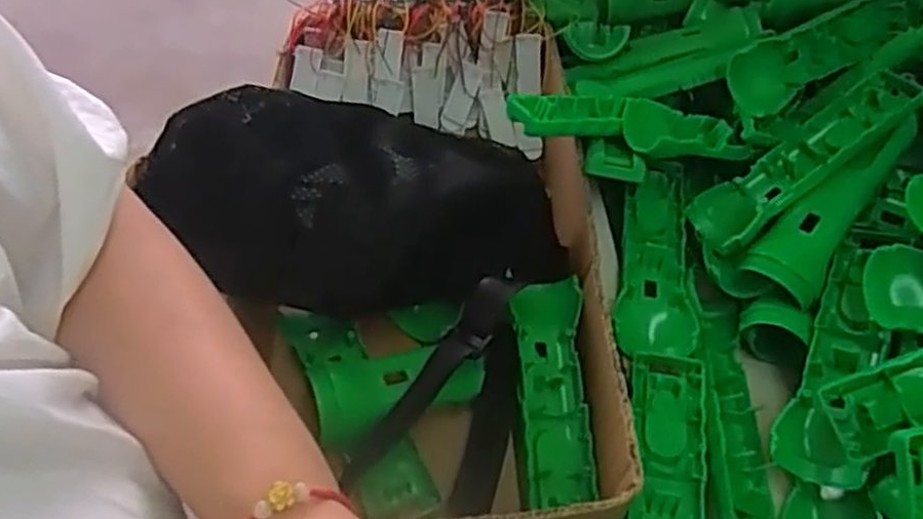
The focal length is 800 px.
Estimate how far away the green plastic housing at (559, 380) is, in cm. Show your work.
Edges: (542, 284), (559, 507)
Real size ≈ 13.9 cm
Size in the image = √((559 − 542)² + (507 − 284)²) = 224 px
Distance = focal length × real size ÷ size in the image = 800 × 13.9 ÷ 224 = 49.6 cm
